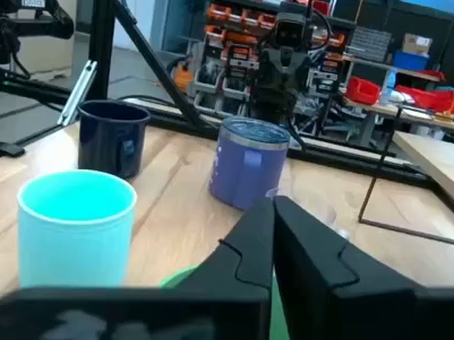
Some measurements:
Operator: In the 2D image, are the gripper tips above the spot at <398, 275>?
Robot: Yes.
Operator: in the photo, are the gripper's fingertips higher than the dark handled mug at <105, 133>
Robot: No.
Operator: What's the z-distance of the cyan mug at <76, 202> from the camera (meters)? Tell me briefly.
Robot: 0.321 metres from the camera.
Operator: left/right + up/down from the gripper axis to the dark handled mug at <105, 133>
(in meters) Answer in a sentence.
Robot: To line the gripper up with the dark handled mug at <105, 133> in its own frame, it should move 0.179 metres left and 0.094 metres down.
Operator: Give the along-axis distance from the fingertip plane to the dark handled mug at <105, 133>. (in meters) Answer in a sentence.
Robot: It's 0.356 metres.
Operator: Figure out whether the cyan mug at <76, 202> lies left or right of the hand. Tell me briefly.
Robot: left
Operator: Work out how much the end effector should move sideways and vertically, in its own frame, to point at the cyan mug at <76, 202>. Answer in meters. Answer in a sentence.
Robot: To center the cyan mug at <76, 202> on the tool axis, the gripper moves 0.150 metres left and 0.102 metres down.
